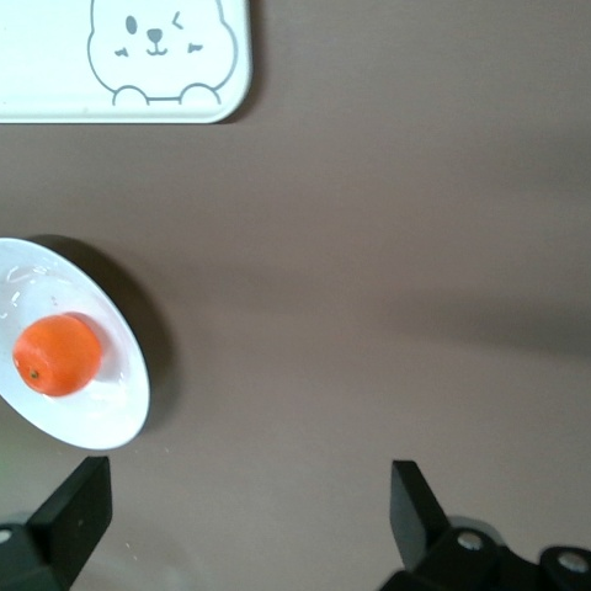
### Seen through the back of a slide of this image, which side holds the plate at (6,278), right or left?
Right.

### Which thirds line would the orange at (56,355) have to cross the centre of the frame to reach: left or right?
Right.

